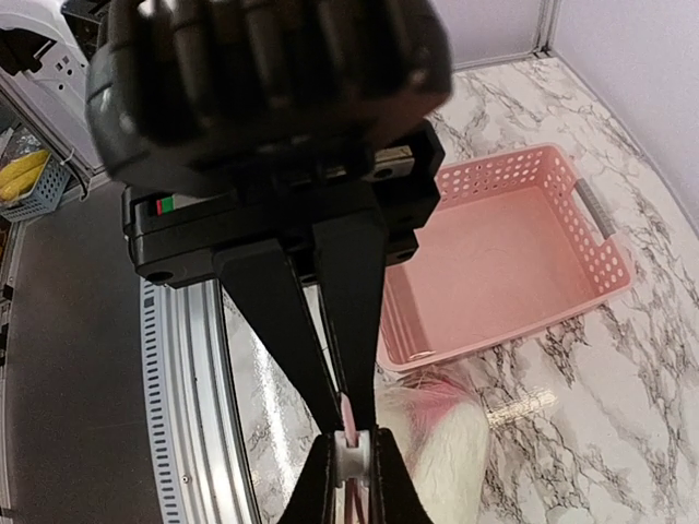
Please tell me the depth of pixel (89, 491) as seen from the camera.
I'd estimate 15.2 inches.
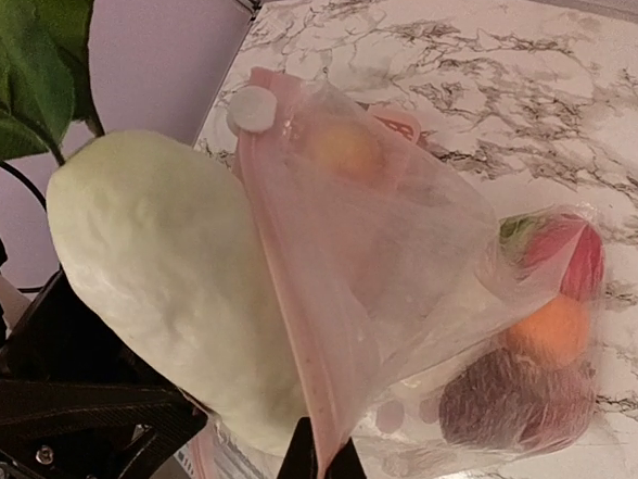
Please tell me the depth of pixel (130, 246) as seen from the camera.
I'd estimate 3.2 inches.
